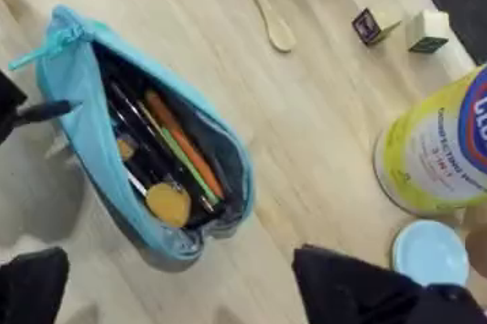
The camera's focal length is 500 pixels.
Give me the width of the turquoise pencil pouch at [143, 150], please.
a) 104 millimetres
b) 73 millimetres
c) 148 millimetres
a

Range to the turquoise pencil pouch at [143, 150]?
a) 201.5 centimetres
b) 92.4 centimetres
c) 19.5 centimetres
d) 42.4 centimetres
d

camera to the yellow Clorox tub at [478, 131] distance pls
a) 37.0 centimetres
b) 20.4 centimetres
a

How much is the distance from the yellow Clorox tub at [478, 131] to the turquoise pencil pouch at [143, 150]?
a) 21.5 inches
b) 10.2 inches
b

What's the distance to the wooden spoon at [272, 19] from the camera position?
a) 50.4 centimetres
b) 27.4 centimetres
a

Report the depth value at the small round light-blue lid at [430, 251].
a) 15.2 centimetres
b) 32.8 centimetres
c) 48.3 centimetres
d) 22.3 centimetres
c

